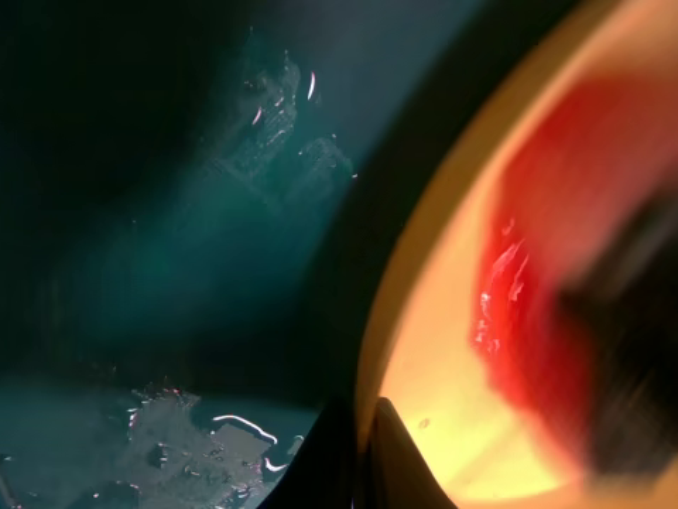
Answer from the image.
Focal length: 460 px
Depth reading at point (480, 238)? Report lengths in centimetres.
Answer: about 9.5 centimeters
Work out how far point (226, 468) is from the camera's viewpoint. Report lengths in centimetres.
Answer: about 10.1 centimeters
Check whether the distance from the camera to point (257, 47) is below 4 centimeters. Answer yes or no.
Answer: no
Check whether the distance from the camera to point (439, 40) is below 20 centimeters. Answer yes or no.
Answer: yes
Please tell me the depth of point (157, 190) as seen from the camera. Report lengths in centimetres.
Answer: about 6.8 centimeters
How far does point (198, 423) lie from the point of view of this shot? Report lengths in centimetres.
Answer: about 9.2 centimeters
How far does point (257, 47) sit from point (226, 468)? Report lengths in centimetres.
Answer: about 8.5 centimeters
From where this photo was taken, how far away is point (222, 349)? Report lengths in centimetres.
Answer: about 8.6 centimeters
